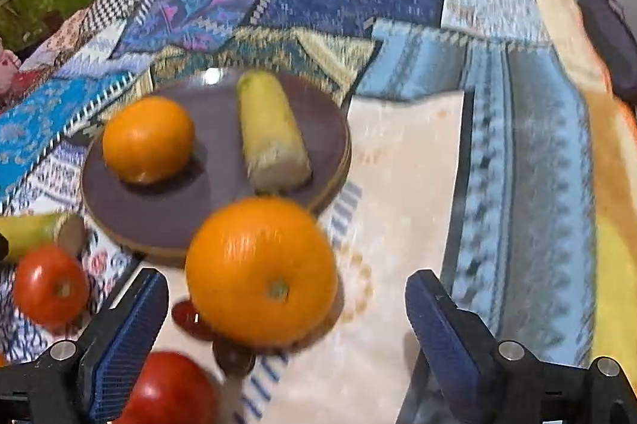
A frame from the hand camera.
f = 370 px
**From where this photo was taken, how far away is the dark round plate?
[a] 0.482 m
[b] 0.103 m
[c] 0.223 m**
c

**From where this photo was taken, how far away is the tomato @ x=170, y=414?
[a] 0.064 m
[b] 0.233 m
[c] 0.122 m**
c

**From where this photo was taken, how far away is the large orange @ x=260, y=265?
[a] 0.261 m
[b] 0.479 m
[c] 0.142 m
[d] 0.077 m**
c

